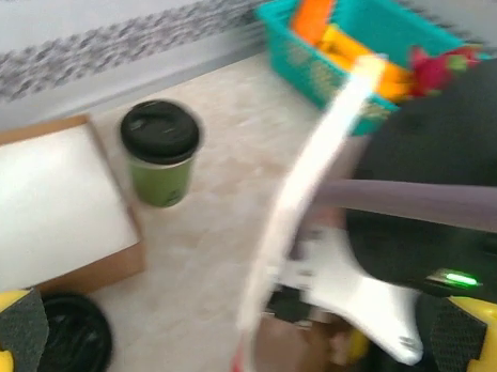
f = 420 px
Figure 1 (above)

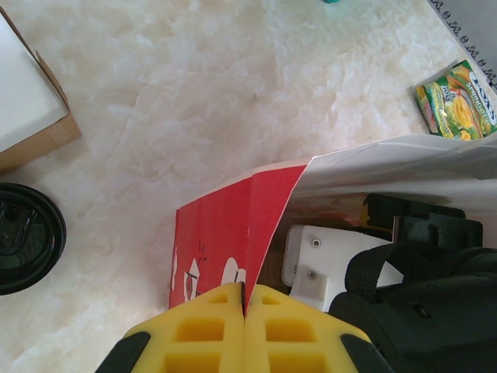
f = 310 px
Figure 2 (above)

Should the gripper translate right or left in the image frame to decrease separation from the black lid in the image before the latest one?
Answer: Left.
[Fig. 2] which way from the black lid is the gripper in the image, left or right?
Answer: Right.
